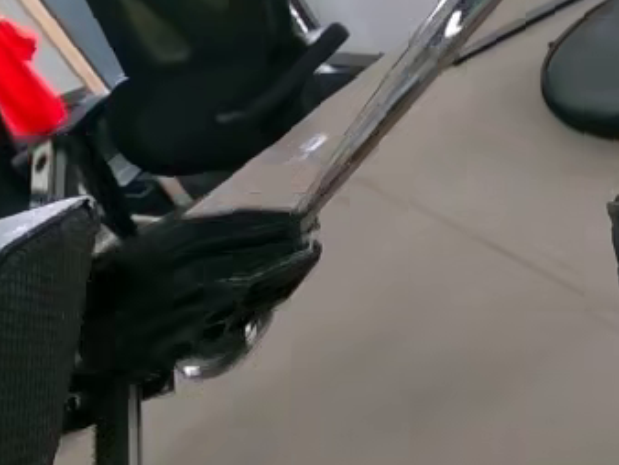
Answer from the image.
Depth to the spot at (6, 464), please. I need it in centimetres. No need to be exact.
7
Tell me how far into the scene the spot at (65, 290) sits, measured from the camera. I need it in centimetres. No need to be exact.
9
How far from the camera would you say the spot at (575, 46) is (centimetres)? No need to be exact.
49
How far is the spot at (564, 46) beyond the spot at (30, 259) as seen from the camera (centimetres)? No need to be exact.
42
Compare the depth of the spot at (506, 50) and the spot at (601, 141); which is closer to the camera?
spot at (601, 141)
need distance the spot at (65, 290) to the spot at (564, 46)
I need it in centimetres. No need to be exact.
48
